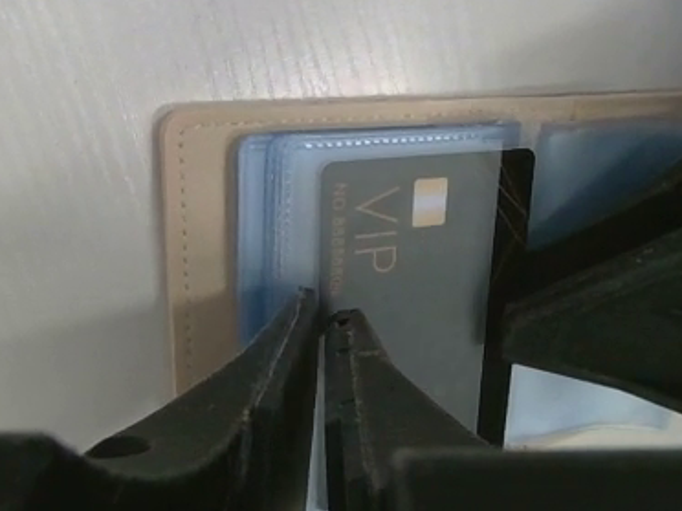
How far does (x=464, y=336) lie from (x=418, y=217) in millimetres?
35

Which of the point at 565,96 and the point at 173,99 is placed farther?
the point at 565,96

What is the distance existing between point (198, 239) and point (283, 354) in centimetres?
4.2

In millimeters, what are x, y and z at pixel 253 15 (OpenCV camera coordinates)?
(-17, -47, 138)

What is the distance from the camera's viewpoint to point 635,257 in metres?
0.154

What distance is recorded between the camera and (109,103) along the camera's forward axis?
0.132 metres

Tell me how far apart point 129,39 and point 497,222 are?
90 mm

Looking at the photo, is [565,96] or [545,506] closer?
[545,506]

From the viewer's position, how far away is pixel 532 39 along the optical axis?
0.169m

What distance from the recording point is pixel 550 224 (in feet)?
0.597

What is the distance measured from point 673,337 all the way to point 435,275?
53 millimetres

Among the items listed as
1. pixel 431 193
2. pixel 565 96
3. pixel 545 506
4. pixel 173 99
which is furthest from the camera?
pixel 565 96

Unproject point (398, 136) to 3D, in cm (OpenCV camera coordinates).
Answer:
(1.2, -2.5, 15.0)

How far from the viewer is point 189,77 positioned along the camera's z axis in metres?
0.136

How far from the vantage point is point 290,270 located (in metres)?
0.149

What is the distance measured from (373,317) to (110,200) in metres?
0.062

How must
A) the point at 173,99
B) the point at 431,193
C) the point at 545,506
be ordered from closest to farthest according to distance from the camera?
the point at 545,506, the point at 173,99, the point at 431,193

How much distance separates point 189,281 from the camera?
0.150 metres

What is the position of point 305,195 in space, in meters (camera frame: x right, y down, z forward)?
(-0.007, -0.012, 0.145)

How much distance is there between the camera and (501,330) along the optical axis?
0.581 feet

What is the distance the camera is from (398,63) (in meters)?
0.155

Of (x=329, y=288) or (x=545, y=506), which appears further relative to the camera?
(x=329, y=288)

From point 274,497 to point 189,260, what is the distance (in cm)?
6.2
